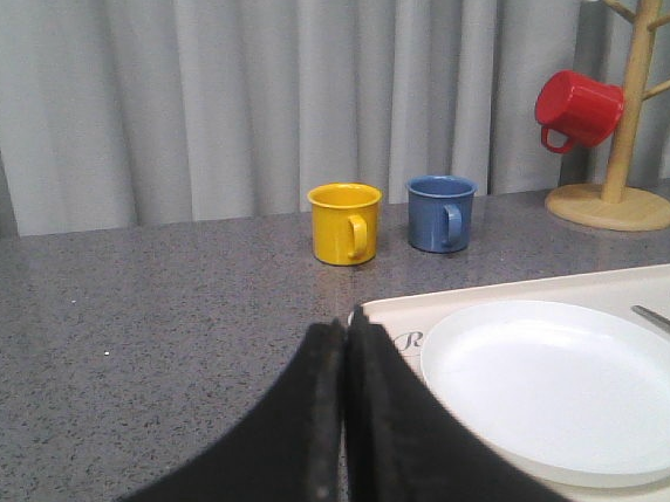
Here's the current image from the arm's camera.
the surface at 54,355 z-depth:
45.7 cm
the surface at 649,375 to the surface at 326,403 depth separation:
31.6 cm
measured depth of the surface at 186,165:
72.1 cm
camera-to-surface at 118,463 distance:
34.8 cm
the surface at 607,383 depth (from camera):
40.2 cm
